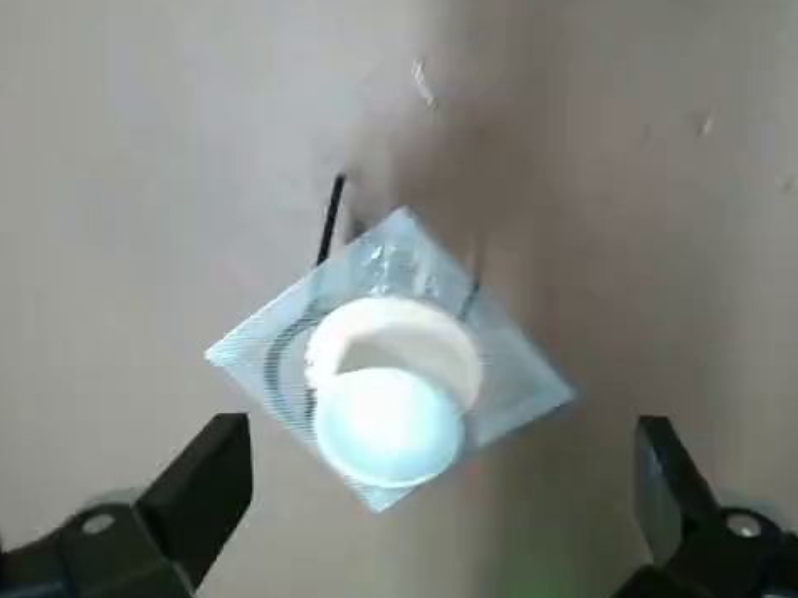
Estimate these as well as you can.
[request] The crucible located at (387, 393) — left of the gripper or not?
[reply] Yes.
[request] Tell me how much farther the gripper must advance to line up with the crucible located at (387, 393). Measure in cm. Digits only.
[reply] 12.9
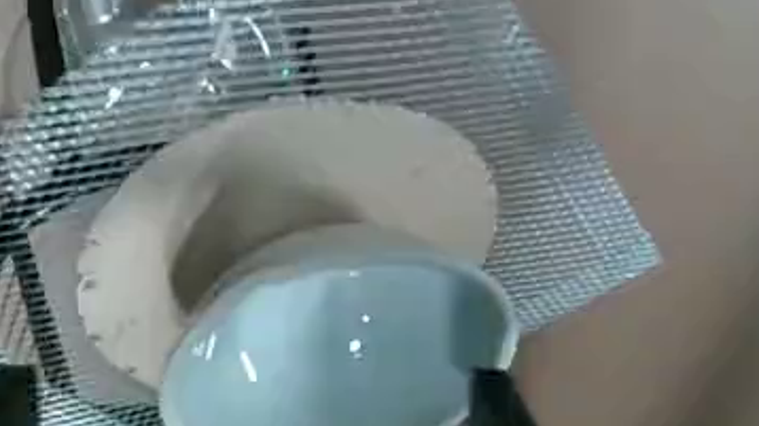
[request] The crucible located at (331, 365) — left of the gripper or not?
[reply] No.
